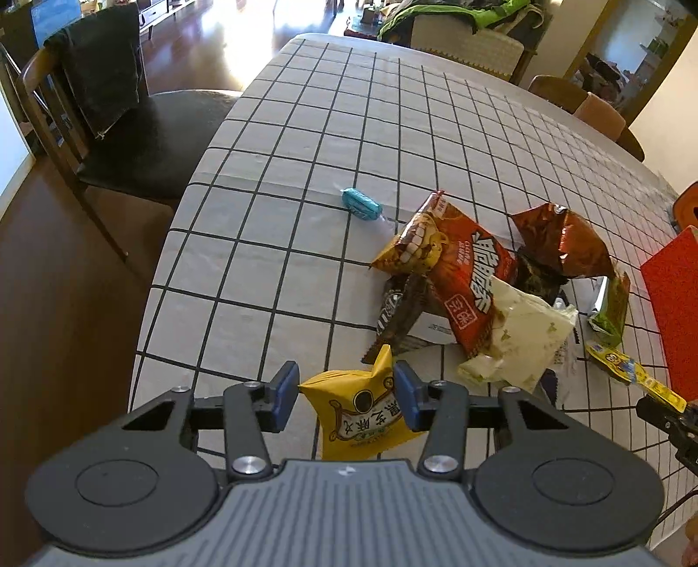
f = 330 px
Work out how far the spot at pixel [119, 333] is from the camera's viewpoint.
85.8cm

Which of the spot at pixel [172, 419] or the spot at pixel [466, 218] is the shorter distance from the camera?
The spot at pixel [172, 419]

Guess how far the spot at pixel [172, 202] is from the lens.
62.1cm

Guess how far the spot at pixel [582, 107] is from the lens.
60.9cm

